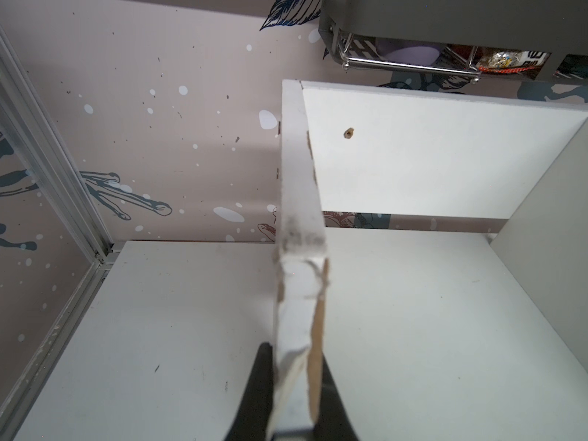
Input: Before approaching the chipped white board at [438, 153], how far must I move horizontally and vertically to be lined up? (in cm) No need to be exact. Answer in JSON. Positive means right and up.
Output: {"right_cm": 9, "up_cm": 5}
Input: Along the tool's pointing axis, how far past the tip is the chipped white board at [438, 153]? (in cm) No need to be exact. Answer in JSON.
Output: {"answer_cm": 9}
